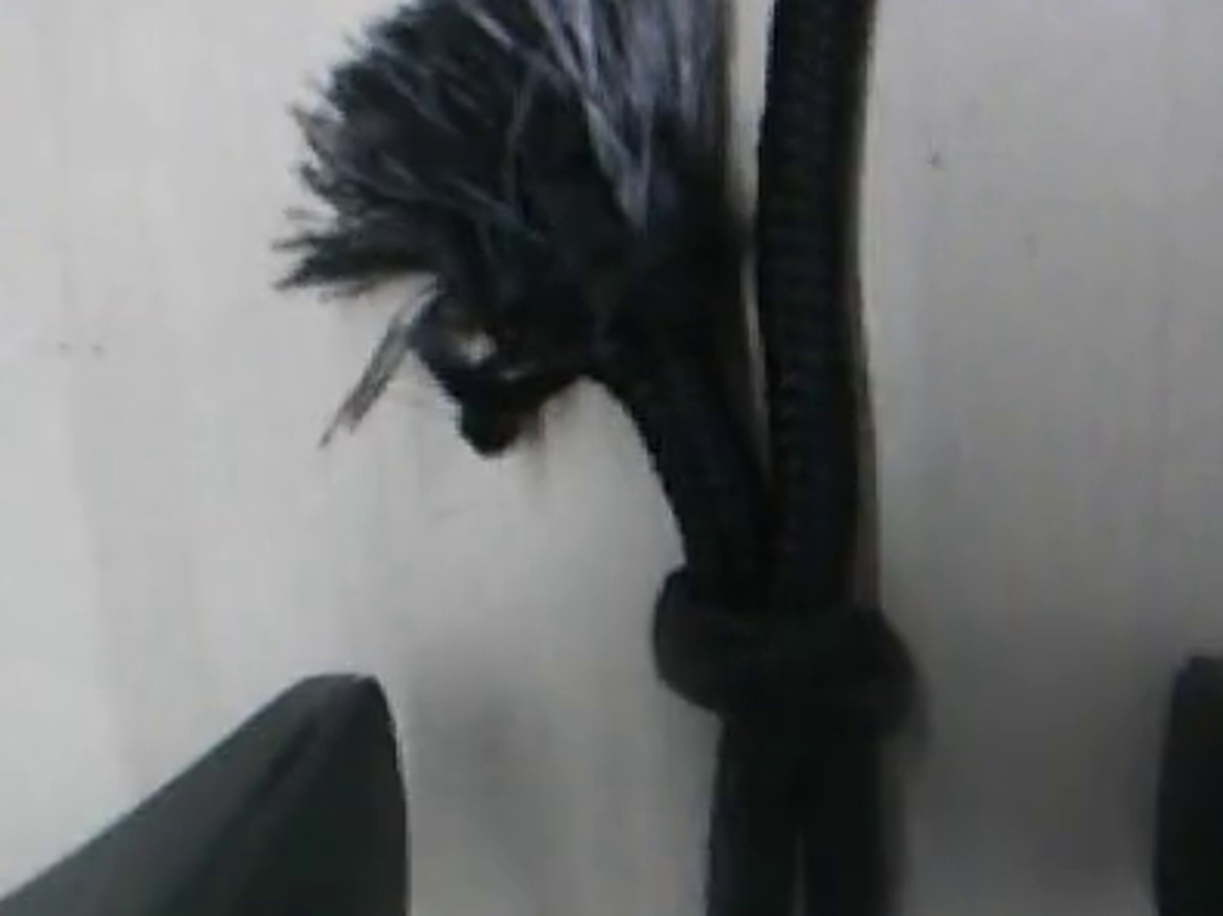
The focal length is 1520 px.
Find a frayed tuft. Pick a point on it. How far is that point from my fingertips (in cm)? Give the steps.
Where the fingertips would meet: pixel (798, 848), depth ~ 12.0 cm
Frayed tuft: pixel (521, 137), depth ~ 11.5 cm
Forward = object depth - fingertip depth = 11.5 - 12.0 = -0.5 cm
Right of the fingertips ~ -2.1 cm
Down from the fingertips ~ -5.5 cm
Distance = sqrt(forward**2 + right**2 + down**2) = sqrt((-0.5)**2 + (-2.1)**2 + (-5.5)**2) = 5.9 cm
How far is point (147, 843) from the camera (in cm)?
8.9
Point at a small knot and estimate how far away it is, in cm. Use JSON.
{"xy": [778, 651], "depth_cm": 12.1}
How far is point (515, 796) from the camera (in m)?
0.141
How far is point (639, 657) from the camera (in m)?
0.135
